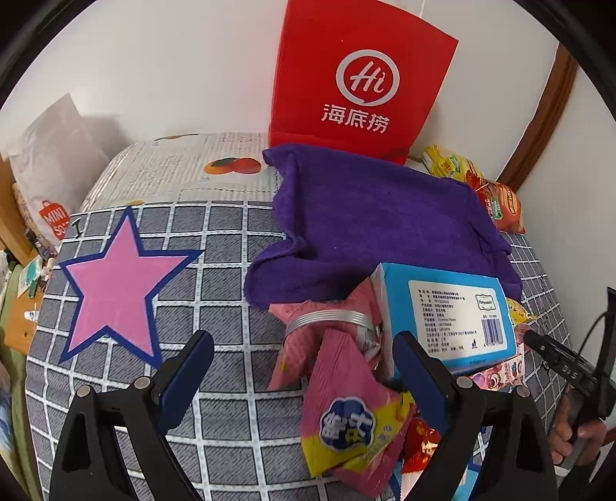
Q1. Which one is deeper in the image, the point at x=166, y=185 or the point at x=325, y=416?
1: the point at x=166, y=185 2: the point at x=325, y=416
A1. 1

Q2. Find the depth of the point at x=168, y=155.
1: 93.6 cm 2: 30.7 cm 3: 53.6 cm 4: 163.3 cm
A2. 2

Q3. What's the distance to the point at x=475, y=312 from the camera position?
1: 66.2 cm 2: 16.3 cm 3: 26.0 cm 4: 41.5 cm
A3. 2

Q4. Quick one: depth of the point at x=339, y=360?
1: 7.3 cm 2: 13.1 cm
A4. 2

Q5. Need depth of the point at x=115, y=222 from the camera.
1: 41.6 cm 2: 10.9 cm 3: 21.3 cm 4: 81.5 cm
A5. 3

